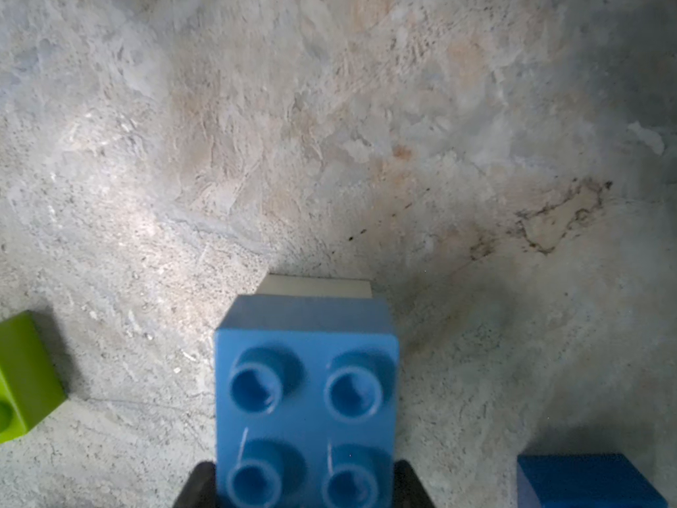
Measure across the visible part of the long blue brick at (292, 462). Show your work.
Actual size ≈ 2.9 cm
Endpoints: (216, 462), (391, 462)
Size in pixels = 391 - 216 = 175 px
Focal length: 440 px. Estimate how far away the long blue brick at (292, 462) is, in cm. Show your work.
Depth = focal length × actual size / size in pixels = 440 × 2.9 / 175 = 7.3 cm
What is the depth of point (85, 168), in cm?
13.3
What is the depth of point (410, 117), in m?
0.122
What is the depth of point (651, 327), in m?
0.127
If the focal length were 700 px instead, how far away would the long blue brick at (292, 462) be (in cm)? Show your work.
Depth = focal length × actual size / size in pixels = 700 × 2.9 / 175 = 11.6 cm
